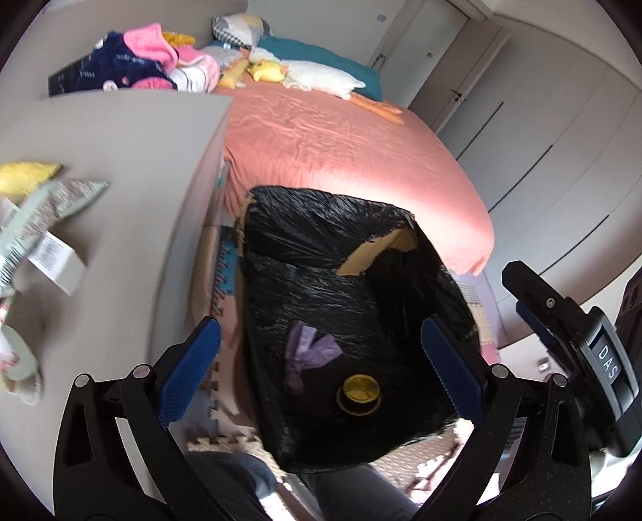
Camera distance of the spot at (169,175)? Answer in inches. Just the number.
7.5
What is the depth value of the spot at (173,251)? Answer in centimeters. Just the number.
16.8
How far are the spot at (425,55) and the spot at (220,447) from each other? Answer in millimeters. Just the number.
5032
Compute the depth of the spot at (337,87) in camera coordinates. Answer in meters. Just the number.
1.294
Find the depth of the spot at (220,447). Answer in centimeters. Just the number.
57.3
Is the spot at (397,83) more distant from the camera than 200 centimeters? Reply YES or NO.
YES
